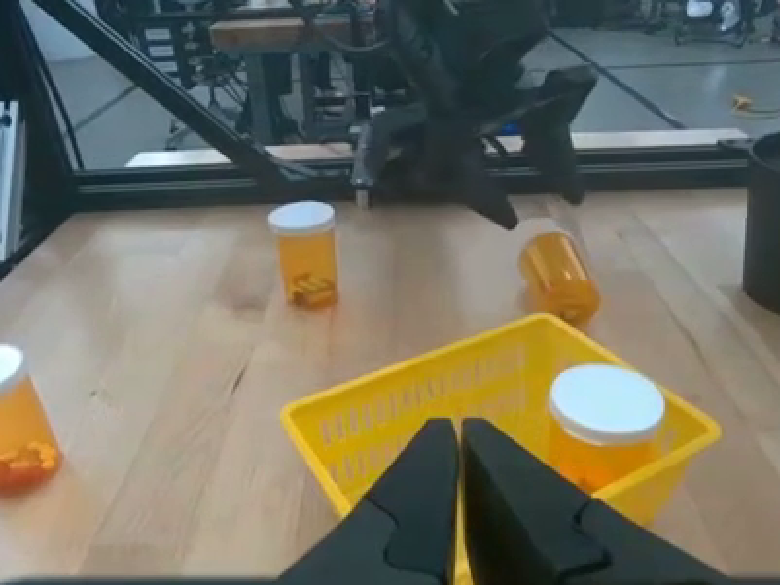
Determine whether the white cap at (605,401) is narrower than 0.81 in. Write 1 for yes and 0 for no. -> 0
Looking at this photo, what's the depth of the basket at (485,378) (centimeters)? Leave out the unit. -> 32.8
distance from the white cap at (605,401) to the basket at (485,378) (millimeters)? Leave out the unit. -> 79
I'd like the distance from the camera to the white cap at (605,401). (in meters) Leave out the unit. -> 0.261
